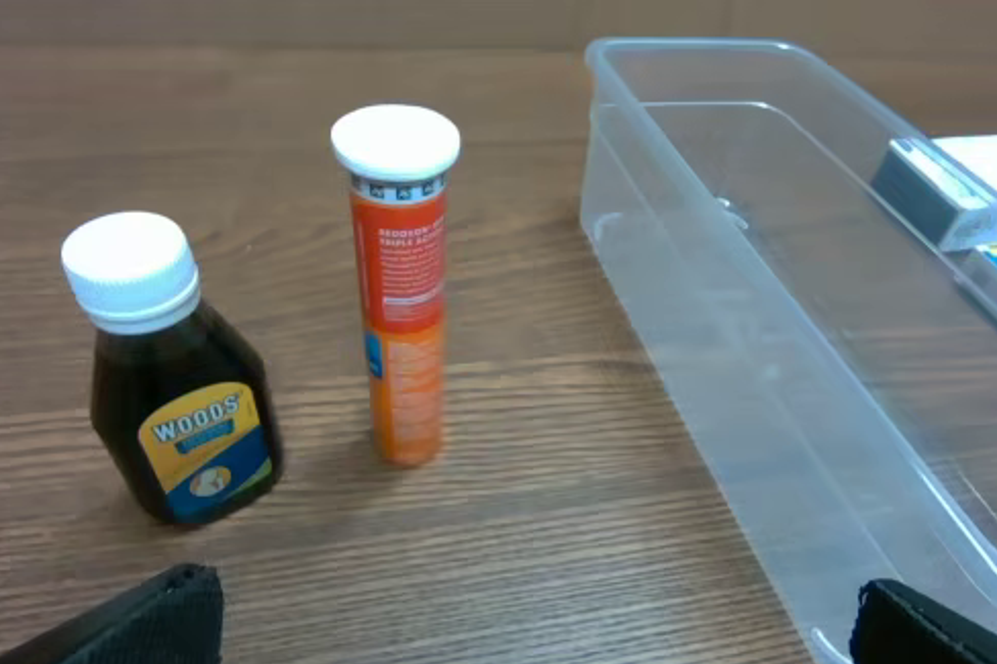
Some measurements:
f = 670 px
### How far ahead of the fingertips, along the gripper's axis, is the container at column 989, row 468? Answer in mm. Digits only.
172

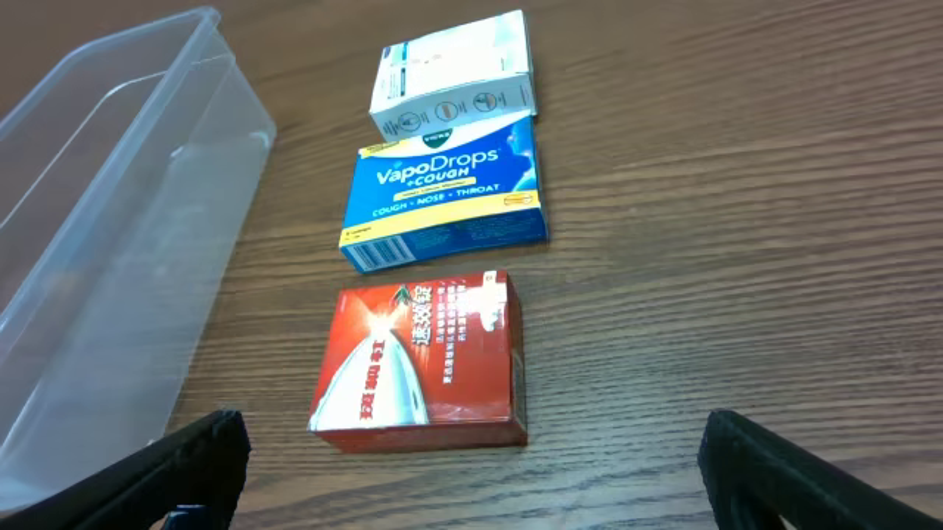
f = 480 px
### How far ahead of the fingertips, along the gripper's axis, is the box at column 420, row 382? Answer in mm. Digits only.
87

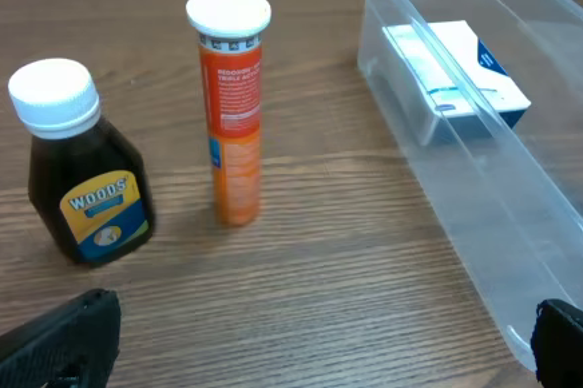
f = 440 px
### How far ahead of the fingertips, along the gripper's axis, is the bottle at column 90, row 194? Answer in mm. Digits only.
101

